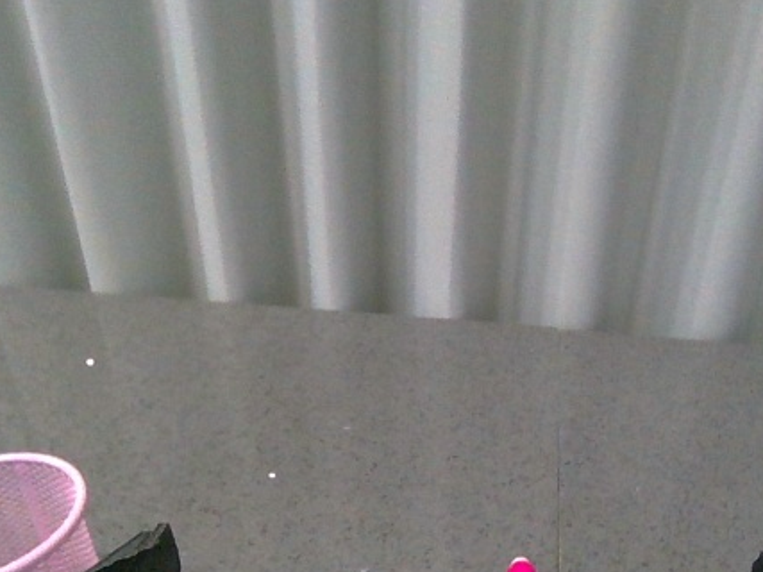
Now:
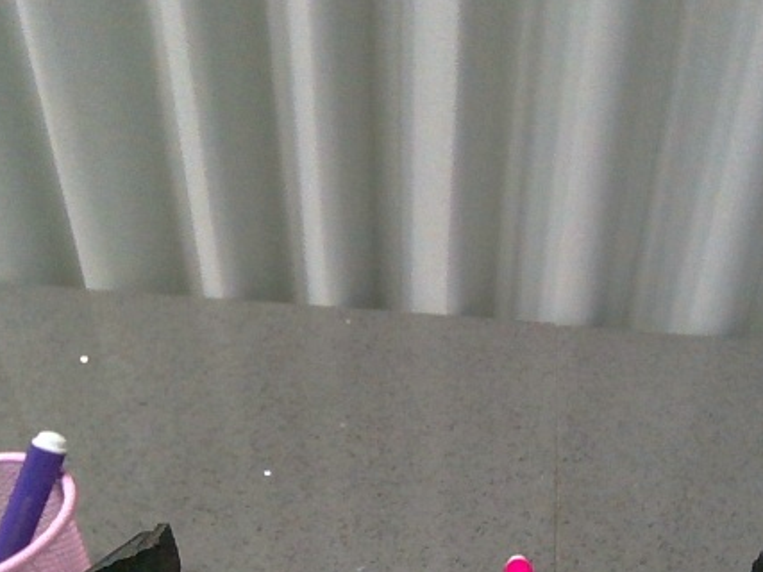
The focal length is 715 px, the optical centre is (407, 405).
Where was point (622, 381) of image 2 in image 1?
[625, 385]
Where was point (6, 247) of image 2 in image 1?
[12, 250]
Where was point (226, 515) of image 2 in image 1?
[231, 517]
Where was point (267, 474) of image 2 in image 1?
[272, 476]
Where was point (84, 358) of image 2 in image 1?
[90, 361]
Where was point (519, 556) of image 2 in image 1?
[522, 558]
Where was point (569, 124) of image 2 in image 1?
[572, 130]
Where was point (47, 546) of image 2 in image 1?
[58, 544]
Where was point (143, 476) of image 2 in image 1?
[149, 478]
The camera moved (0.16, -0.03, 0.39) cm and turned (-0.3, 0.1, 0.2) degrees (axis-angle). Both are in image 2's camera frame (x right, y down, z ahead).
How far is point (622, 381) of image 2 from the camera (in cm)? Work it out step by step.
Match in image 1: (625, 385)
Lens distortion: small
Corrected for the turn = (625, 385) rotated by (0.3, -0.1, -0.2) degrees = (624, 381)
Parallax in x = 624 − 622 = 2 px, too small to triangulate
Estimated depth ≈ 58.6 cm
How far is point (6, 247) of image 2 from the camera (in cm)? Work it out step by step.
Match in image 1: (12, 250)
Lens distortion: small
Corrected for the turn = (12, 250) rotated by (0.3, -0.1, -0.2) degrees = (9, 247)
Parallax in x = 9 − 6 = 3 px, too small to triangulate
Estimated depth ≈ 75.1 cm
